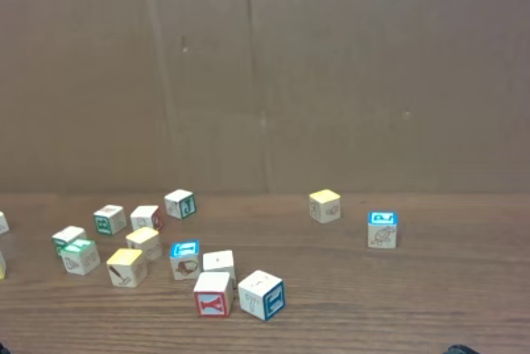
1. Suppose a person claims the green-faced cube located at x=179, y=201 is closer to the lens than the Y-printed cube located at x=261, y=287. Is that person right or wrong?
Wrong
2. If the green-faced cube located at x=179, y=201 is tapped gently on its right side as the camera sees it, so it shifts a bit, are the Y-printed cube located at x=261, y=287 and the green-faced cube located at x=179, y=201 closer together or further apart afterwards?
Further apart
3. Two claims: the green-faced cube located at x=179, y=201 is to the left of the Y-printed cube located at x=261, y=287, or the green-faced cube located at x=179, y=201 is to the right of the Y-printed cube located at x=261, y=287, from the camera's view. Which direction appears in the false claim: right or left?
Right
